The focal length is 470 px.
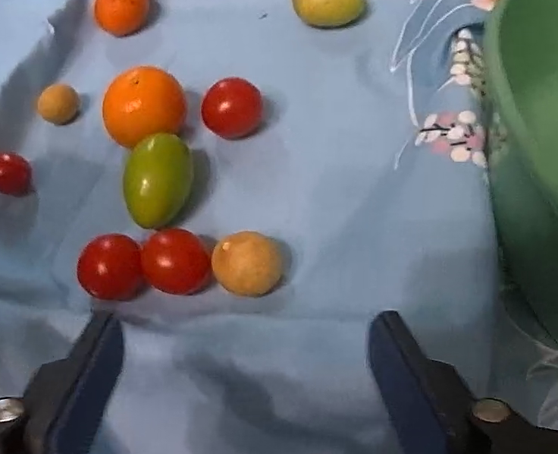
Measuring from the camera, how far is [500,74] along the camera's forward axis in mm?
133

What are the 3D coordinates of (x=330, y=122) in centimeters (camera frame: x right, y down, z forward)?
(2.7, -5.4, 23.9)

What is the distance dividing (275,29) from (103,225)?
0.567 ft

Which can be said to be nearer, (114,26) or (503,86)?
(503,86)

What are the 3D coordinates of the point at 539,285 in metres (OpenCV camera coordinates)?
(0.089, 0.021, 0.141)

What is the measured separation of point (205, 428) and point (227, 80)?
0.167m

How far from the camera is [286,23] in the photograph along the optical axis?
11.62 inches

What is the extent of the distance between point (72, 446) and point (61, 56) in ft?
0.999

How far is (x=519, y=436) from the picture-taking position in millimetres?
69

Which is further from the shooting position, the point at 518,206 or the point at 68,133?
the point at 68,133

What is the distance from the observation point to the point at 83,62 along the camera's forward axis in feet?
1.006

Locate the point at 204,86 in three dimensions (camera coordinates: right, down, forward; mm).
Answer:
(-45, -84, 271)

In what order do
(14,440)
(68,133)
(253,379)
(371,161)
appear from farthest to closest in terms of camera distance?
(68,133) → (371,161) → (253,379) → (14,440)

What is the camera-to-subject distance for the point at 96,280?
0.184 m

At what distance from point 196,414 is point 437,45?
21.0 centimetres

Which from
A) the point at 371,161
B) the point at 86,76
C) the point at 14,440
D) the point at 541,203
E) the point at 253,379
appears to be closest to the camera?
the point at 14,440

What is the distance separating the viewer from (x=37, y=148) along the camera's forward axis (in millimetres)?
263

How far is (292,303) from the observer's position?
180mm

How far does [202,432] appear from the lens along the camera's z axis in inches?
6.06

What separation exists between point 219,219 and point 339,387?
104 millimetres

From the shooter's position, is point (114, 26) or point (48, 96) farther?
point (114, 26)

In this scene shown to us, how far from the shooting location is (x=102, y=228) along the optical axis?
22.3 cm

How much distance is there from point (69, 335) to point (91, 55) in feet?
0.773
